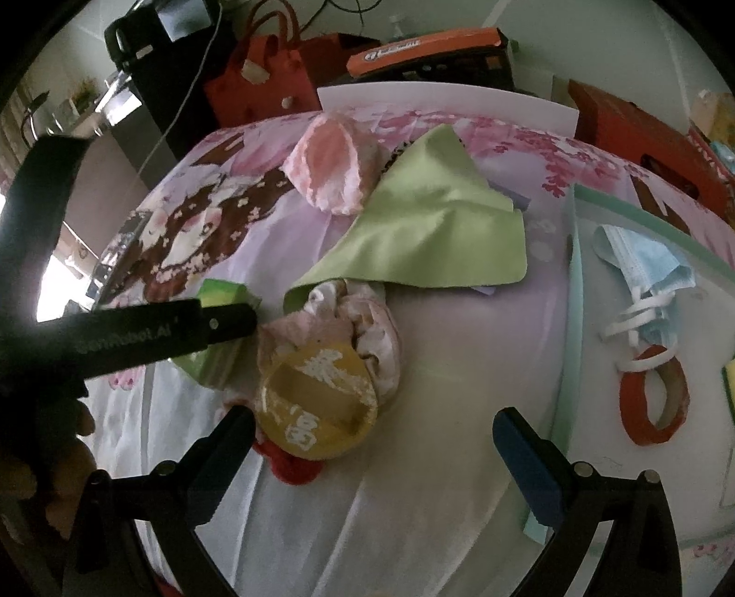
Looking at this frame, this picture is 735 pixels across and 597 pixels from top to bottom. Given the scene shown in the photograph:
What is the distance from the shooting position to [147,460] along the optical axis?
131 mm

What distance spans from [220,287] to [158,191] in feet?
1.053

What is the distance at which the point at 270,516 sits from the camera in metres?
0.107

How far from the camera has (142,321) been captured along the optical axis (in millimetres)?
65

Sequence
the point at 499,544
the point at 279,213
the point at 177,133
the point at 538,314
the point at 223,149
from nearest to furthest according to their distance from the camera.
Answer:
the point at 499,544 < the point at 538,314 < the point at 279,213 < the point at 223,149 < the point at 177,133

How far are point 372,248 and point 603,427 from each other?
0.166m

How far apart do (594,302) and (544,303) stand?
38mm

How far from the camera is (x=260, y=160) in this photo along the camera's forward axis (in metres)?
0.310

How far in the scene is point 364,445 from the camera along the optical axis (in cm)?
12.3

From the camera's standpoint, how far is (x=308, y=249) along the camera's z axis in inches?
7.84

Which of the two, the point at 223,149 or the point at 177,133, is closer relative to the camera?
the point at 223,149

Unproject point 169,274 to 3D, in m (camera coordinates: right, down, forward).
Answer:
(-0.191, -0.028, 0.228)

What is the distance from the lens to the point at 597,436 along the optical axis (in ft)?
0.321

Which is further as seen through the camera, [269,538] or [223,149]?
[223,149]

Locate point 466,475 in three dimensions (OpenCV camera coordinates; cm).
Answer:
(4.5, 7.9, 10.6)

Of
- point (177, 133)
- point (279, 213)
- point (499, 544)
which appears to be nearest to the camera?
point (499, 544)

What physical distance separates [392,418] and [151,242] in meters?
0.330

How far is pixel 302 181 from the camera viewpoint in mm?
205

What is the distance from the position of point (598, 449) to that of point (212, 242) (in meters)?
0.321

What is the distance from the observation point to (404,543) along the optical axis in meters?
0.092

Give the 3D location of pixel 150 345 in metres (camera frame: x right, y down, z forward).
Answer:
(-0.065, 0.012, 0.067)

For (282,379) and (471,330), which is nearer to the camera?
(282,379)

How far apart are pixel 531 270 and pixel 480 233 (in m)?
0.043
